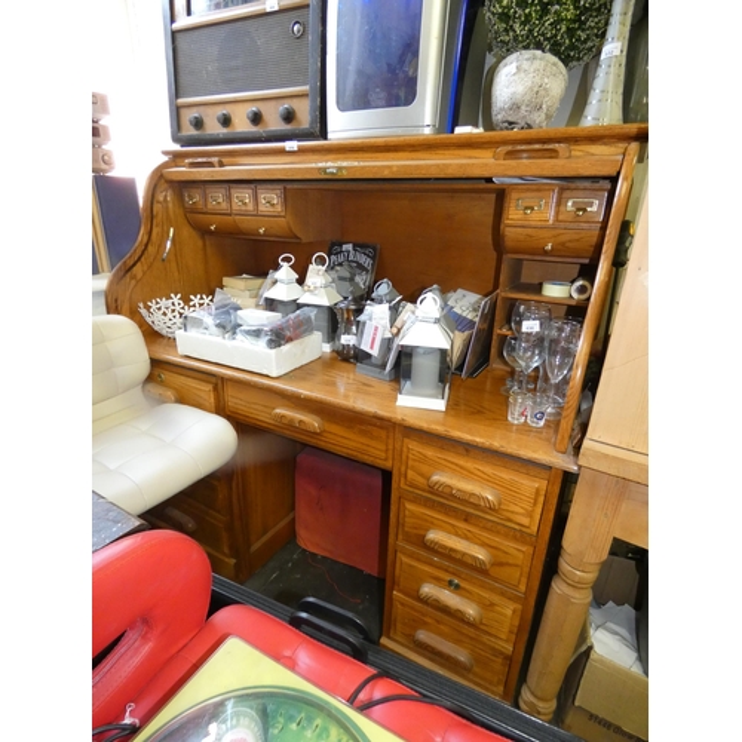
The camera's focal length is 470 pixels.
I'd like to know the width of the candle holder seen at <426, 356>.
4.4 inches.

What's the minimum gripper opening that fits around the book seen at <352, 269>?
7.4 inches.

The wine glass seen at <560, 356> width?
2.4 inches.

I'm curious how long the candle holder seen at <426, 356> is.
10.1 inches.

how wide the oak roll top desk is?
50.7 inches.

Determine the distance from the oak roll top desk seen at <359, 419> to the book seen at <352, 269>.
22.3 inches.

